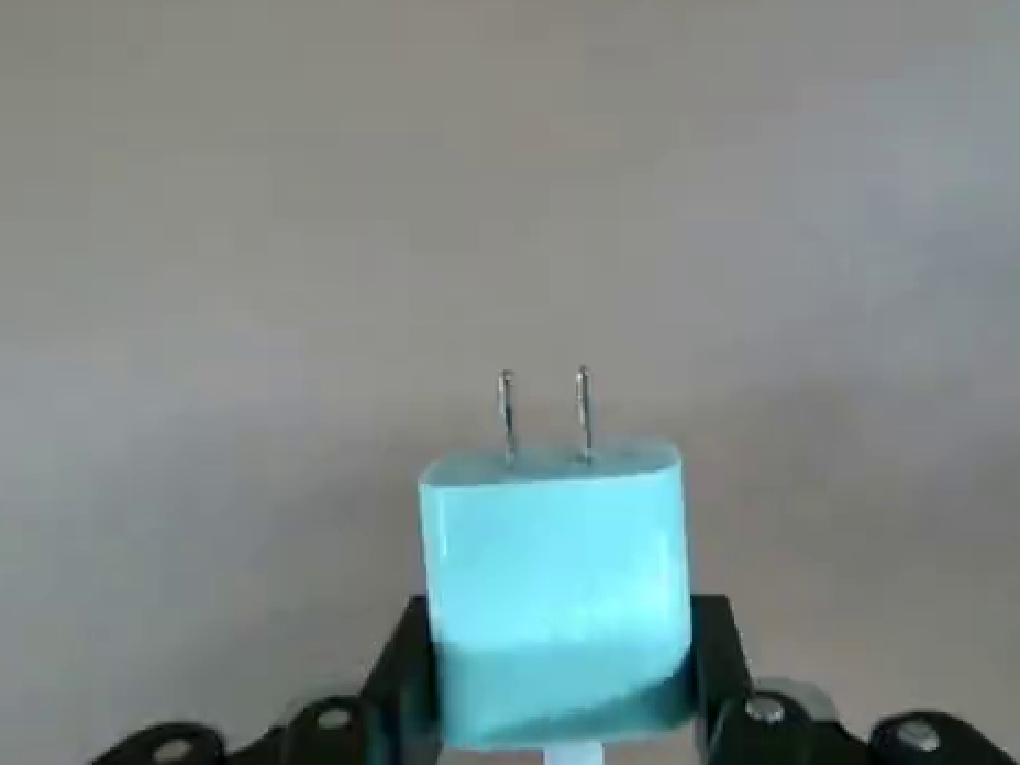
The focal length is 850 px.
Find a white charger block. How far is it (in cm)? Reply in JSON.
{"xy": [555, 550], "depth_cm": 12.5}
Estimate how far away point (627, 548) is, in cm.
12.5
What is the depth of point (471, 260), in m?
0.235
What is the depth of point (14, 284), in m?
0.236
